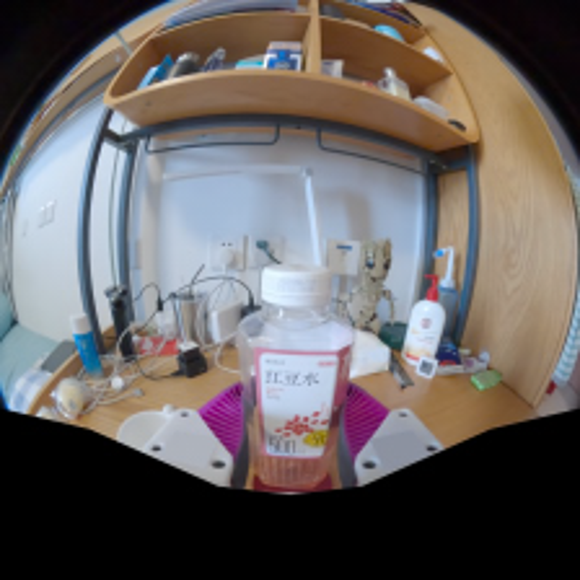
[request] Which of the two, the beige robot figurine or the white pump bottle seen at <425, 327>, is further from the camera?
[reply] The beige robot figurine.
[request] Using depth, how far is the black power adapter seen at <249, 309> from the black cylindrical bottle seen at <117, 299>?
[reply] About 271 millimeters.
